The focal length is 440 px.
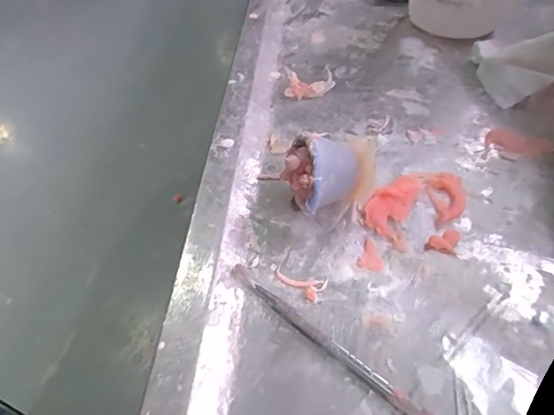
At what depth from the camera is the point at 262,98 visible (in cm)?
32.7

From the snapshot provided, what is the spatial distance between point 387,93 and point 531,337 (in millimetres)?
200

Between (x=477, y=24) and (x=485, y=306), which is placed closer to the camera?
(x=485, y=306)

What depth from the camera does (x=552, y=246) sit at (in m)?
0.24

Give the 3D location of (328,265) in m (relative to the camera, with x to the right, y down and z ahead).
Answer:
(0.027, 0.030, 0.228)

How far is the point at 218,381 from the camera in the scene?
185 mm

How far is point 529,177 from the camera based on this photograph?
276 millimetres

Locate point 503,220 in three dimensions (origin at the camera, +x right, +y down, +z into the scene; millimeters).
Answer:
(128, 7, 251)

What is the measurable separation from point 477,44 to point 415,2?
7.2cm

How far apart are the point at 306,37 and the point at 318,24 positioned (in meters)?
0.03

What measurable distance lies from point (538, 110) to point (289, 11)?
241mm

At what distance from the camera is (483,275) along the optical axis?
22.6 centimetres

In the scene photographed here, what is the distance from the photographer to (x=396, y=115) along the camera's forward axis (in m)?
0.32

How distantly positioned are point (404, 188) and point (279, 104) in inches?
4.61

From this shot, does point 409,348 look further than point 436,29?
No

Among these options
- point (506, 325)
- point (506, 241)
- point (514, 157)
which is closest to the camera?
point (506, 325)

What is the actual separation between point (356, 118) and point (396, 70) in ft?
0.26

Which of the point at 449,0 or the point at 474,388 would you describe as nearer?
the point at 474,388

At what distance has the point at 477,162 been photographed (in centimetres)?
28.4

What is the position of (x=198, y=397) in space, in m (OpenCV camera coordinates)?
(-0.032, 0.079, 0.179)

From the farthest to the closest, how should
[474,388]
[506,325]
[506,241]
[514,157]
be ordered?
[514,157] > [506,241] > [506,325] > [474,388]

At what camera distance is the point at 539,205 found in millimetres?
259

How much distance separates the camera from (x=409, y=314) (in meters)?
0.21
